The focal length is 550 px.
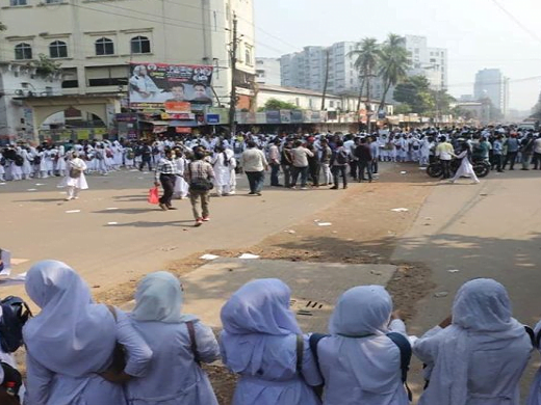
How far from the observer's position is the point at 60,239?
9451 mm

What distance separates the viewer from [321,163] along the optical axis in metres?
16.0

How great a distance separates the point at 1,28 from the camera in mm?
19964

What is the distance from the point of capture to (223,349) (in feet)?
8.65

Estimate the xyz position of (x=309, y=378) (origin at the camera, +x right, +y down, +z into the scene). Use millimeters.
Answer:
(186, 840, 2591)

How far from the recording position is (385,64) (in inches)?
2568

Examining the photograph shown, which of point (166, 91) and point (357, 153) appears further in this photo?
point (166, 91)

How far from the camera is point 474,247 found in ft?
25.7

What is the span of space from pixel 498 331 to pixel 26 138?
38185 mm

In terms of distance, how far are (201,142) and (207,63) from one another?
66.0ft

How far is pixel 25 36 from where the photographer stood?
150 feet

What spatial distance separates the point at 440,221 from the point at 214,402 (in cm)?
785

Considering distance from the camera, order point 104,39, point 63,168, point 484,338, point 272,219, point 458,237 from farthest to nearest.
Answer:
point 104,39 → point 63,168 → point 272,219 → point 458,237 → point 484,338

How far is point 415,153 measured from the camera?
24.7 m

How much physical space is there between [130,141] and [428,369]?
1182 inches

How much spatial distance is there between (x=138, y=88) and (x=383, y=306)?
34.1 meters

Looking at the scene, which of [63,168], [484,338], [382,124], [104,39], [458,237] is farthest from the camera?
[382,124]

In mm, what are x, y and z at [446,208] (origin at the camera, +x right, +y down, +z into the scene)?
(3727, 120, 11406)

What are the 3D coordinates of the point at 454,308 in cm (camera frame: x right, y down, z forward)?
(87, 50, 255)

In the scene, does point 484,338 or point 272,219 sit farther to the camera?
point 272,219

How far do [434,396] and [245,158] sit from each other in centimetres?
1207

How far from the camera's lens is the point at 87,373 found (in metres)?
2.62

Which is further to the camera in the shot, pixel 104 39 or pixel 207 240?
pixel 104 39
